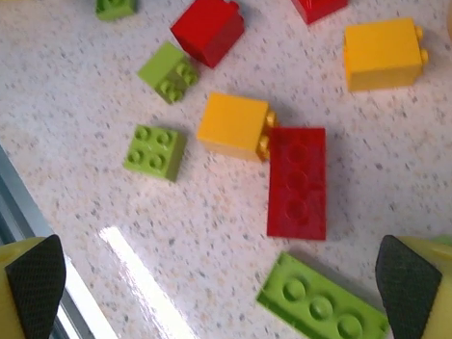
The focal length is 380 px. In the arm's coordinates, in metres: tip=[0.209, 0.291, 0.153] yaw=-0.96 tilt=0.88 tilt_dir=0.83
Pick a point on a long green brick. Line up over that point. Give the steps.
Long green brick: pixel (322, 300)
Spot straight below the gripper: (278, 264)
Error right in the image ≈ 0.022 m
Error up in the image ≈ -0.019 m
Image right, in the arm's axes = (cos(yaw), sin(yaw)) = (cos(-0.96), sin(-0.96)) = (0.574, -0.819)
Image up, in the arm's axes = (-sin(yaw), cos(yaw)) = (0.819, 0.574)
Move = error right × image right + error up × image up = 0.022 × (0.574, -0.819) + (-0.019) × (0.819, 0.574) = (-0.003, -0.029) m
Goal = tip + move = (0.209, 0.291) + (-0.003, -0.029) = (0.206, 0.262) m
Distance to move = √((-0.003)² + (-0.029)²) = 0.029 m
Lined up before the move (within 0.02 m)? 0.029 ≥ 0.02, so no
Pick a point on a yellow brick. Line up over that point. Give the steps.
Yellow brick: pixel (235, 125)
Spot straight below the gripper: (278, 264)
Error right in the image ≈ -0.018 m
Error up in the image ≈ 0.077 m
Image right, in the arm's axes = (cos(yaw), sin(yaw)) = (cos(-0.96), sin(-0.96)) = (0.574, -0.819)
Image up, in the arm's axes = (-sin(yaw), cos(yaw)) = (0.819, 0.574)
Move = error right × image right + error up × image up = -0.018 × (0.574, -0.819) + 0.077 × (0.819, 0.574) = (0.053, 0.059) m
Goal = tip + move = (0.209, 0.291) + (0.053, 0.059) = (0.262, 0.350) m
Distance to move = √(0.053² + 0.059²) = 0.079 m
Lined up before the move (within 0.02 m)? 0.079 ≥ 0.02, so no
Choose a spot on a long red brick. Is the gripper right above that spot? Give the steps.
Long red brick: pixel (297, 180)
Spot straight below the gripper: (278, 264)
Error right in the image ≈ 0.015 m
Error up in the image ≈ 0.044 m
Image right, in the arm's axes = (cos(yaw), sin(yaw)) = (cos(-0.96), sin(-0.96)) = (0.574, -0.819)
Image up, in the arm's axes = (-sin(yaw), cos(yaw)) = (0.819, 0.574)
Move = error right × image right + error up × image up = 0.015 × (0.574, -0.819) + 0.044 × (0.819, 0.574) = (0.045, 0.013) m
Goal = tip + move = (0.209, 0.291) + (0.045, 0.013) = (0.254, 0.304) m
Distance to move = √(0.045² + 0.013²) = 0.047 m
Lined up (within 0.02 m)? 0.047 ≥ 0.02, so no
